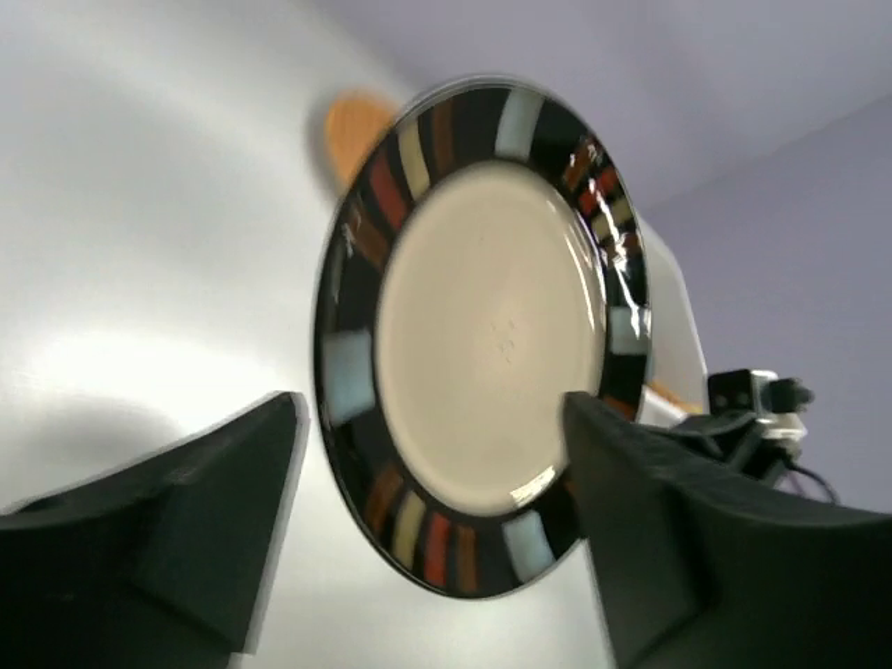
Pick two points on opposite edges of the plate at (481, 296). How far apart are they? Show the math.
Actual size ≈ 21.1 cm
Opposite edges: (482, 78), (482, 597)
Size in pixels = 597 - 78 = 519 px
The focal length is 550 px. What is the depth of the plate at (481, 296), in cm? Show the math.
Distance = focal length · actual size / size in pixels = 550 · 21.1 / 519 = 22.4 cm
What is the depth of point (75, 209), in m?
0.331
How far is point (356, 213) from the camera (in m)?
0.178
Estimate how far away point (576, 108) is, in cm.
78.2
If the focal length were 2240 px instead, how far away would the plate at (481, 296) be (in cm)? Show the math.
Distance = focal length · actual size / size in pixels = 2240 · 21.1 / 519 = 91.1 cm
